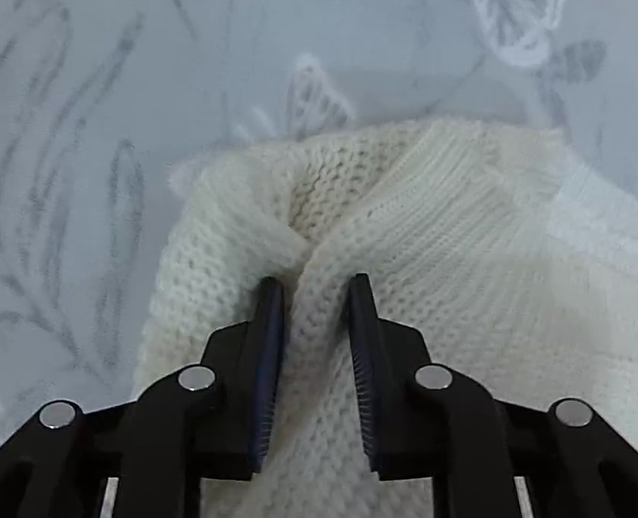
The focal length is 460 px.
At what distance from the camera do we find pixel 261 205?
0.445ft

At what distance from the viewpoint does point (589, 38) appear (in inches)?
7.82

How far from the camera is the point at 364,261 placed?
13.5 centimetres

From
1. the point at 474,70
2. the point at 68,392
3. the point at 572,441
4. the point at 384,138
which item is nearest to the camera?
the point at 572,441

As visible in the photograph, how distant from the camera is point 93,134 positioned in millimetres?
138

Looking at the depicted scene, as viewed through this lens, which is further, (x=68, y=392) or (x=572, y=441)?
(x=68, y=392)

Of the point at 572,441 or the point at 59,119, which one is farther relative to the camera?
the point at 59,119

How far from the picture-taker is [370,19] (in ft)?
0.55

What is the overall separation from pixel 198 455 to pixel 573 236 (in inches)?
6.32

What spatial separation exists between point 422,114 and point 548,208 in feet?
0.20

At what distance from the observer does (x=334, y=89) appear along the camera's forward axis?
16.0 cm

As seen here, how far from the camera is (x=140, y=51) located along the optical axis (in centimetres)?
14.4

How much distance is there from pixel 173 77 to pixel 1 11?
8.2cm

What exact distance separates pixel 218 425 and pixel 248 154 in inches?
3.74

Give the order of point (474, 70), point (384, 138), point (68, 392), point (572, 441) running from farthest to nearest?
point (474, 70)
point (384, 138)
point (68, 392)
point (572, 441)

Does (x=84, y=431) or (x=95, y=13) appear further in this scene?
(x=95, y=13)

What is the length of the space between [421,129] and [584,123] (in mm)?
98

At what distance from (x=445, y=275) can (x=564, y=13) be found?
16.8 cm

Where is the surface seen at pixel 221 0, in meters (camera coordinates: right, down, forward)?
(-0.037, -0.097, 0.154)

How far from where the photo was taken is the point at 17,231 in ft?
0.42

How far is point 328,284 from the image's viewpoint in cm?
12.9

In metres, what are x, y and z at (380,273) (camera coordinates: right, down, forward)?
(0.018, 0.005, 0.136)

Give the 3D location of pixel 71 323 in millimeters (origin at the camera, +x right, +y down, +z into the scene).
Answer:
(-77, 23, 130)
